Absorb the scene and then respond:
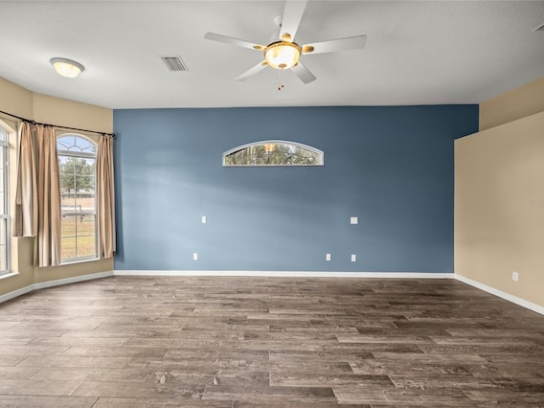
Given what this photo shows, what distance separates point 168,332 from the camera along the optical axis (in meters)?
2.63

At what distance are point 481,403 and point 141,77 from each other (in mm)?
4684

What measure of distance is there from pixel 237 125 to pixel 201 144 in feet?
2.37

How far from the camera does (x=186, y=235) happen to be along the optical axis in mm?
4700

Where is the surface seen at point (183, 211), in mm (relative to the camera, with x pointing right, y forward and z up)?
(-1627, 4697, -130)

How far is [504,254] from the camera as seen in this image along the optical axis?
387 cm

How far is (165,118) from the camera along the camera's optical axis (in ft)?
15.3

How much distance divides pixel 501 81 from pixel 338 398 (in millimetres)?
4546

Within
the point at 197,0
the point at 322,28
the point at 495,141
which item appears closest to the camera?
the point at 197,0

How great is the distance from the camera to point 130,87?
148 inches

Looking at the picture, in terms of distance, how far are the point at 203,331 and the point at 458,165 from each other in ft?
15.8

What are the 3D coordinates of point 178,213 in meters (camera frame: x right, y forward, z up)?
(-1.72, 4.70, -0.17)

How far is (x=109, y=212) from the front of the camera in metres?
4.43

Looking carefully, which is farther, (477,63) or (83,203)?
(83,203)

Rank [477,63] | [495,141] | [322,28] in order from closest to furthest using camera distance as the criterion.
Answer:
[322,28] < [477,63] < [495,141]

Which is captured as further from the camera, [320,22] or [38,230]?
[38,230]

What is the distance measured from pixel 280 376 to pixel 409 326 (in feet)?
5.52

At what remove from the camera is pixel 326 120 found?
15.6ft

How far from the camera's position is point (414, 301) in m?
3.66

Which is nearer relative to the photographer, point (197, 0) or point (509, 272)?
point (197, 0)

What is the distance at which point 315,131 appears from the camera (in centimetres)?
475

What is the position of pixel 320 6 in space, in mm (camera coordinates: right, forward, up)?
(406, 2255, 1686)

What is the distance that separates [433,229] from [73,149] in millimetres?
6365
